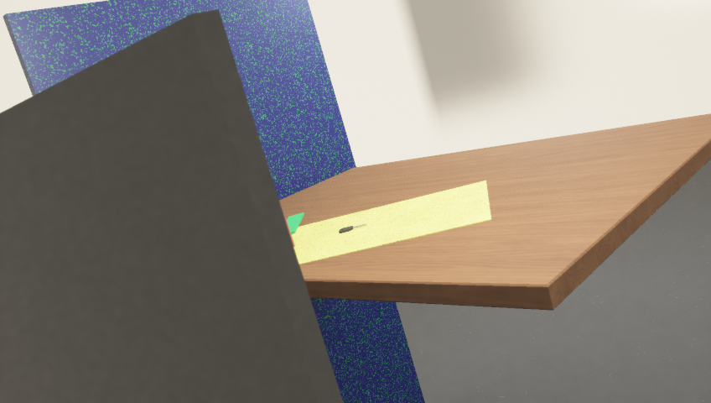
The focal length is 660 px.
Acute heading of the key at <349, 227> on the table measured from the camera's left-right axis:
7°
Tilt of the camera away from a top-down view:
80°
